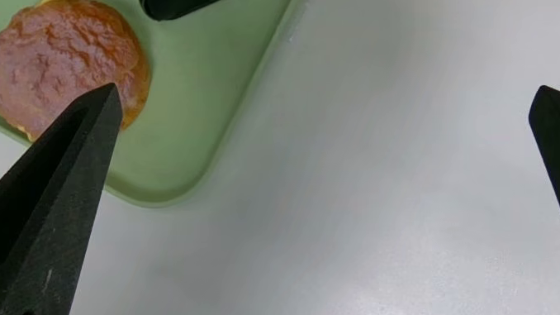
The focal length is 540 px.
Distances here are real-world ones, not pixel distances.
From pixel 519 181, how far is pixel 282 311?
13.5cm

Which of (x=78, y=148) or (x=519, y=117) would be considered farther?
(x=519, y=117)

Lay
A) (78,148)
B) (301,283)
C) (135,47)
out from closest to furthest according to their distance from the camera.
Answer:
1. (78,148)
2. (135,47)
3. (301,283)

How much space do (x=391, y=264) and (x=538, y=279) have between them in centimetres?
7.1

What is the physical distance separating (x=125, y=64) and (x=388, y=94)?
130 mm

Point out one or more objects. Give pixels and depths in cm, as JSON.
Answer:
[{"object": "bun", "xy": [58, 57], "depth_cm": 22.9}]

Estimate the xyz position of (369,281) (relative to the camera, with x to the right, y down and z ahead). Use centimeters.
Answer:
(4.5, 6.2, 27.4)

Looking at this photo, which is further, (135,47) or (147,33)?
(147,33)

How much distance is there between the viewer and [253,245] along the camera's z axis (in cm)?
28.0

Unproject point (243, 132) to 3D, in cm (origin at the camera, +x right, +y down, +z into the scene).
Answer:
(-1.9, -1.3, 28.0)

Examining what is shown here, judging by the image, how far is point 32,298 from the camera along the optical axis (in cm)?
7.7

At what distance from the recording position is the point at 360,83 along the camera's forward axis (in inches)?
10.77

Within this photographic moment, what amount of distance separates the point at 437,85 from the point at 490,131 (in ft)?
0.11

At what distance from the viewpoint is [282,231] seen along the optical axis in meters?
0.28

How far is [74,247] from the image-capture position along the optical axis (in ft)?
0.31

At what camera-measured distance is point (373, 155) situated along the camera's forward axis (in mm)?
273

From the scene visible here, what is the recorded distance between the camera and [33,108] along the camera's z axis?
0.771 ft

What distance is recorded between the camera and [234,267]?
0.28m
